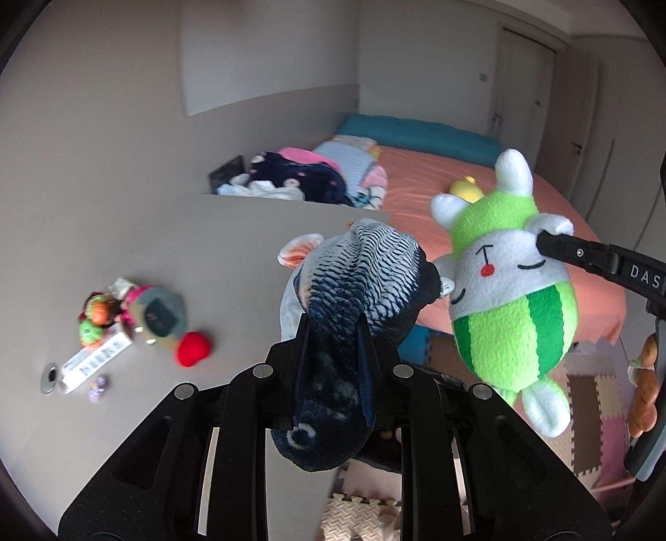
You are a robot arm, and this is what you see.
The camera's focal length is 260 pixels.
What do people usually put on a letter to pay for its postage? A stamp
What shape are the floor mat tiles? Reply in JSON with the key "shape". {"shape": "square"}
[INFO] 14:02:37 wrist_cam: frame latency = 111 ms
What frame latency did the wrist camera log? 111 ms
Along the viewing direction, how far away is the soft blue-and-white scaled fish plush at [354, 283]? 12.0 centimetres
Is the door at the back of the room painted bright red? No, it isn't.
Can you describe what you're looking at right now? My gripper is at a fish plush with a scaly pattern, next to a green and white stuffed toy held by another gripper, with a grey surface holding small items and a bed in the background.
